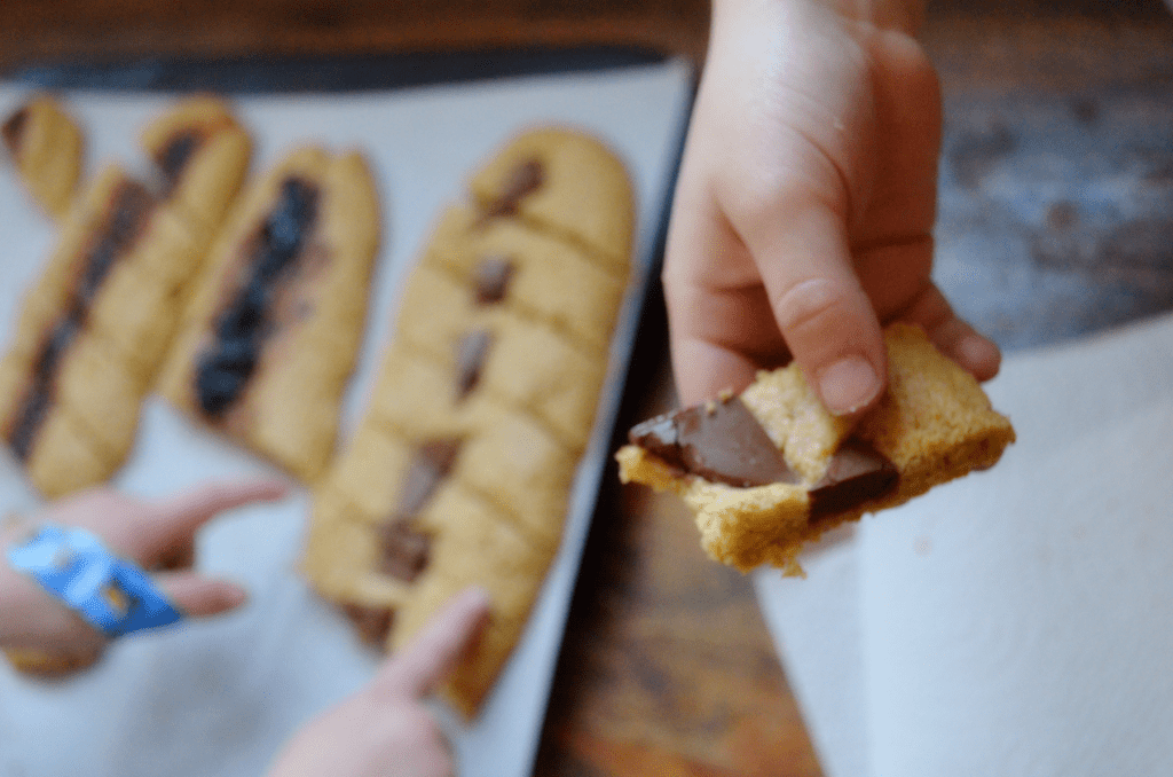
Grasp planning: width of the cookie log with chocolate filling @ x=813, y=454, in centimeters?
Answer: 3.5 centimeters wide.
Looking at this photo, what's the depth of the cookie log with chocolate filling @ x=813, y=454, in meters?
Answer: The depth is 0.218 meters.
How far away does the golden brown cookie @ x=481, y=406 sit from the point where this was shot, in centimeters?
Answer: About 35.2 centimeters.
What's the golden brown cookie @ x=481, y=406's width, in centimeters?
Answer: I'd say 7.3 centimeters.
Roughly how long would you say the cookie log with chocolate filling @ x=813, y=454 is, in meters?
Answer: Probably 0.081 meters.
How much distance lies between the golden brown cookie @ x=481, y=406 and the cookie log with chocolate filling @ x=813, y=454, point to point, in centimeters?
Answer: Just about 15.9 centimeters.
